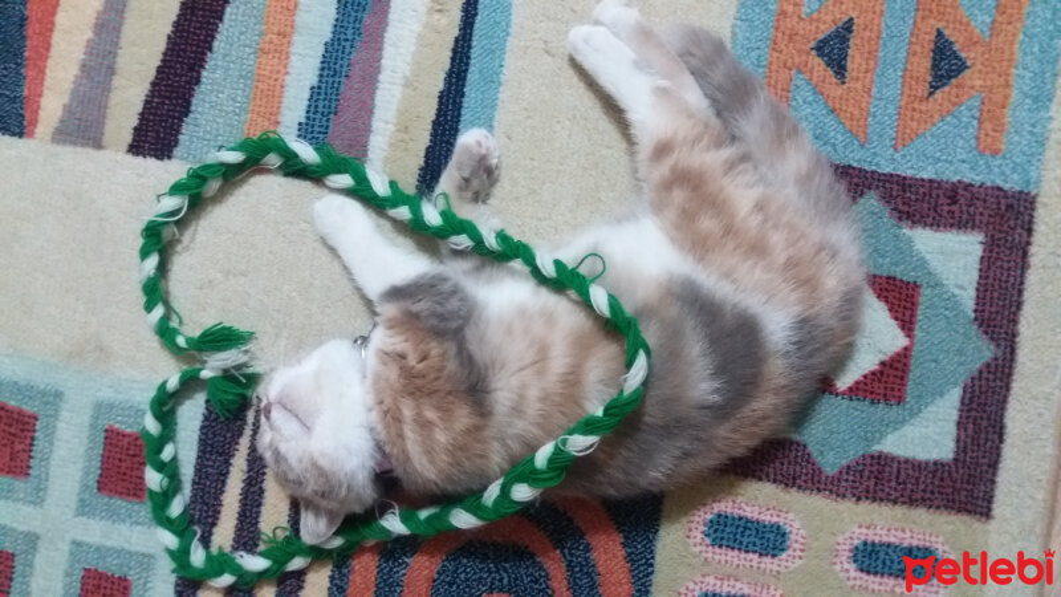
> How far does the camera sit from the point at x=917, y=190, in mm? Say it as you would aloud.
six hundred eighty-nine millimetres
> Would you say the braided rope toy sits under 1200 millimetres away from the camera? Yes or no?
yes
> How far apart, point to point, are the point at x=64, y=374 and the braided rope toy at x=243, y=376, in mm? Say it as you would aloud.
ninety-nine millimetres
